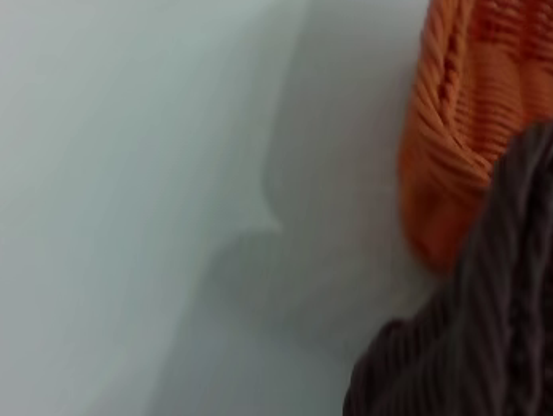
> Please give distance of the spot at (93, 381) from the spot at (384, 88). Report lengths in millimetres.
200 millimetres
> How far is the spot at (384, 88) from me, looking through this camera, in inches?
17.7 inches
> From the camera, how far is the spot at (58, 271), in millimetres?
348 millimetres
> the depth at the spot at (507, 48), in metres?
0.464 metres
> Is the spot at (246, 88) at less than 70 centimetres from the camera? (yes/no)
yes
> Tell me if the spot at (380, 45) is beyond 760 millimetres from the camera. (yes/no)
no
